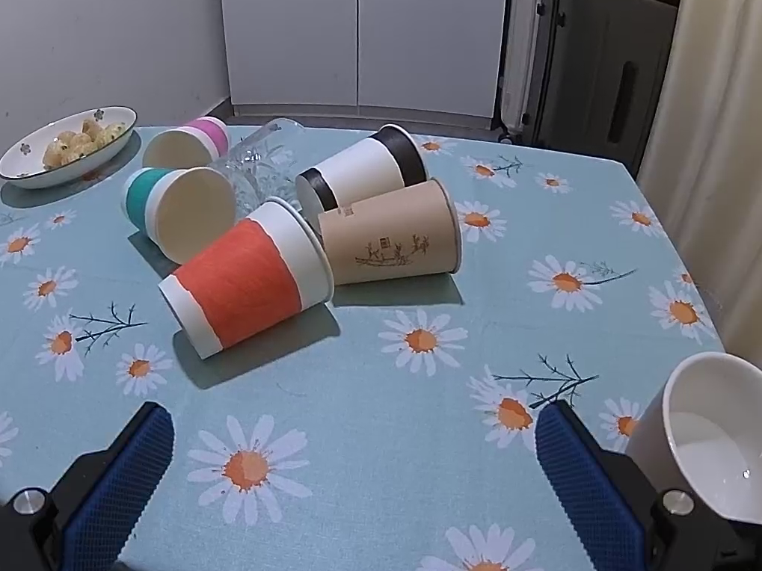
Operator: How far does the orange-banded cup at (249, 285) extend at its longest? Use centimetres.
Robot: 9.3 cm.
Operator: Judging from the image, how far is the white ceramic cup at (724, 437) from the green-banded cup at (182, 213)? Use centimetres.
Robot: 39.4 cm.
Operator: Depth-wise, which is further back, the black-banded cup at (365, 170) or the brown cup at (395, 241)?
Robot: The black-banded cup.
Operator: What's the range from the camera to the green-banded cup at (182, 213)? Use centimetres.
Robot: 32.0 cm.
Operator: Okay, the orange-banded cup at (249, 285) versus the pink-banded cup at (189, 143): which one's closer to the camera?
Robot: The orange-banded cup.
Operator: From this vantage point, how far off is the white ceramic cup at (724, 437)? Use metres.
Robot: 0.193 m.
